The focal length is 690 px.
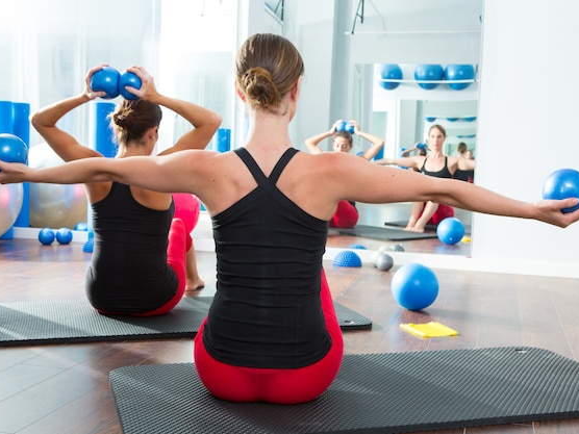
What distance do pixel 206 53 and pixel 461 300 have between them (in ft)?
10.9

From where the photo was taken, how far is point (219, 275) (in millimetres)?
1977

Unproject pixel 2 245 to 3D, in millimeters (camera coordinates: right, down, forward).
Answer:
(-2286, 224, 5563)

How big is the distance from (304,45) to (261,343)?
4.32 meters

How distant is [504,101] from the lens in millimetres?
5283

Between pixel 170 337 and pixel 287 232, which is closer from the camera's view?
pixel 287 232

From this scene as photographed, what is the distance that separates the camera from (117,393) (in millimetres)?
2105

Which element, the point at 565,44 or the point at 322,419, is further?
the point at 565,44

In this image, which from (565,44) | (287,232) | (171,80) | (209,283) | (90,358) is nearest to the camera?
(287,232)

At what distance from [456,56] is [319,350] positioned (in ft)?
12.9

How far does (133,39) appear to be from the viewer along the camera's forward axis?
5.87 meters

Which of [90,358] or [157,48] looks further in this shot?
[157,48]

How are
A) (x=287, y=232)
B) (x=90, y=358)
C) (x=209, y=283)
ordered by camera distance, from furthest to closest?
(x=209, y=283), (x=90, y=358), (x=287, y=232)

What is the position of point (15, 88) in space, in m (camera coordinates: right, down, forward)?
(-2.40, -1.12, 6.10)

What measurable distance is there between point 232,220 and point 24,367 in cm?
108

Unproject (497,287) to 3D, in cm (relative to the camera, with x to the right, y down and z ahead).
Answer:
(137, 47, 456)

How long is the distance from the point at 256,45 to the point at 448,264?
3.92 m

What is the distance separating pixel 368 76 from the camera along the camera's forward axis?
217 inches

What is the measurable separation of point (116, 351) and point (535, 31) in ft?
13.3

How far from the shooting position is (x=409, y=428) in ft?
6.31

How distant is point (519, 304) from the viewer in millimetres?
3982

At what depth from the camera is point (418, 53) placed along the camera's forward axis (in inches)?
211

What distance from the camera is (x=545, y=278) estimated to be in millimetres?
5034
